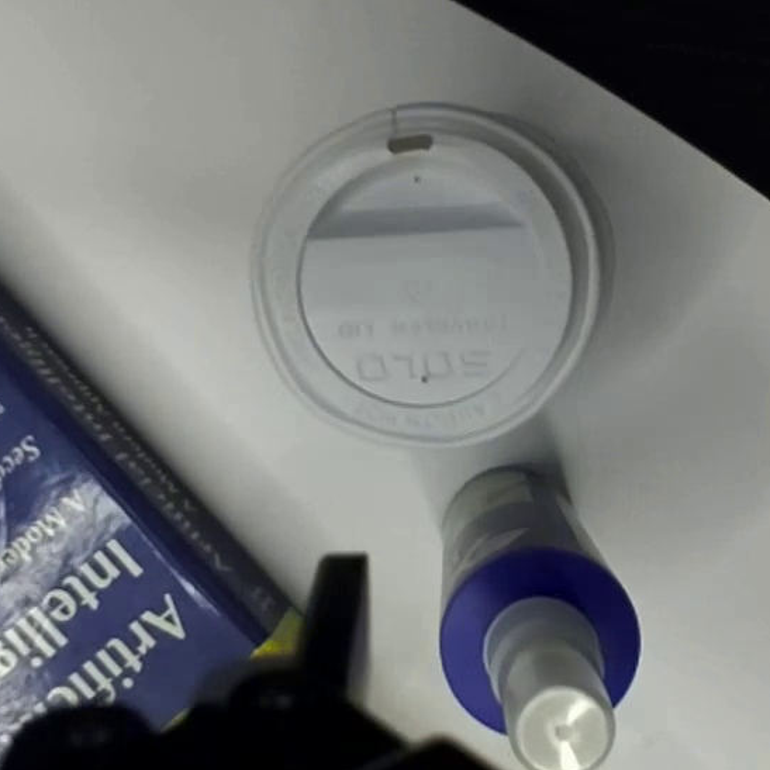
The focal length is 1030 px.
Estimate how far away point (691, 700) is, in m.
0.41
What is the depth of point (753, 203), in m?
0.38
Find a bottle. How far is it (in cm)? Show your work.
Position in the image: (538, 614)
Endpoints: (442, 620), (638, 625)
Apparent span = sqrt((638 - 442)**2 + (625 - 620)**2) = 196 px
Real span ~ 4.8 cm
Distance = focal length * real span / apparent span = 1030 * 4.8 / 196 = 25.2 cm
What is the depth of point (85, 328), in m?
0.38
